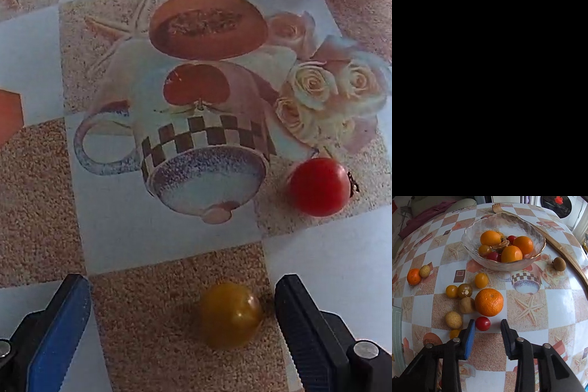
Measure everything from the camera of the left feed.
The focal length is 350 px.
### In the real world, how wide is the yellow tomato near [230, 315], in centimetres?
2.2 centimetres

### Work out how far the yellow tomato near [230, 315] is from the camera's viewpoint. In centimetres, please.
10.5 centimetres

